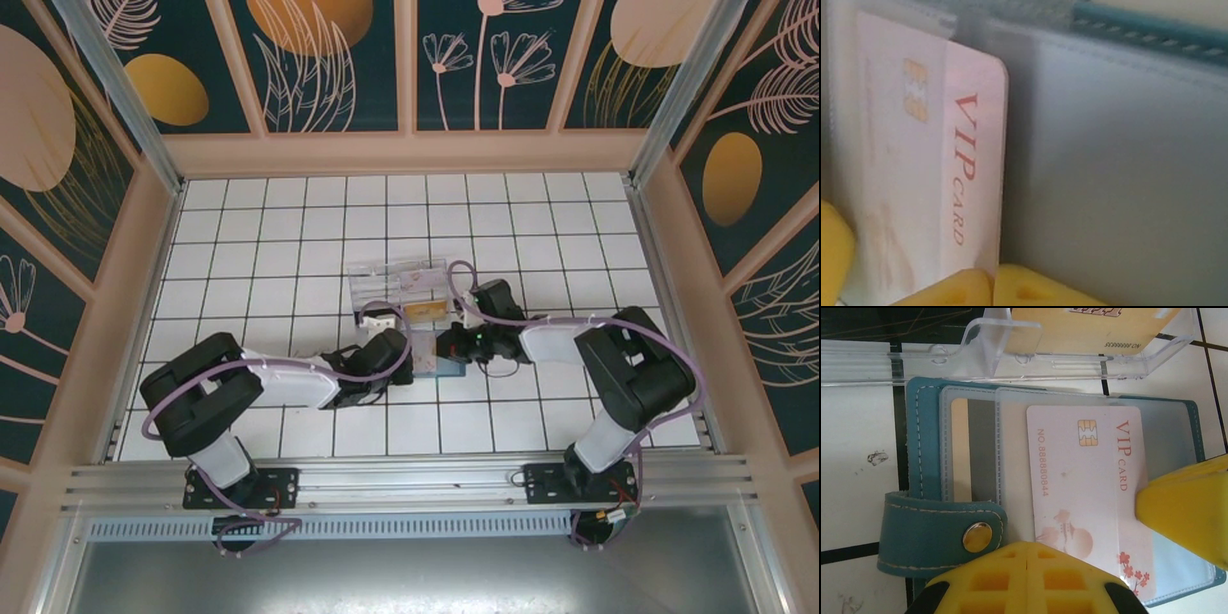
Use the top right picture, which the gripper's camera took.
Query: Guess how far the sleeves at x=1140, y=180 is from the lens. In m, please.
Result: 0.073 metres
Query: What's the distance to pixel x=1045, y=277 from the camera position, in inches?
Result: 3.7 inches
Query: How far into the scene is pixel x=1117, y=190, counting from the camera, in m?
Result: 0.075 metres
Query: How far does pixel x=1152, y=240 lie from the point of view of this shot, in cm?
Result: 7.5 centimetres
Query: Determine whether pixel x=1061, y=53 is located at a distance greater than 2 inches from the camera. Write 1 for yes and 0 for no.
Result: 1
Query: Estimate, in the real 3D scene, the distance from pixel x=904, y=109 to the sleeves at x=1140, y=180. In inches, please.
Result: 1.9 inches
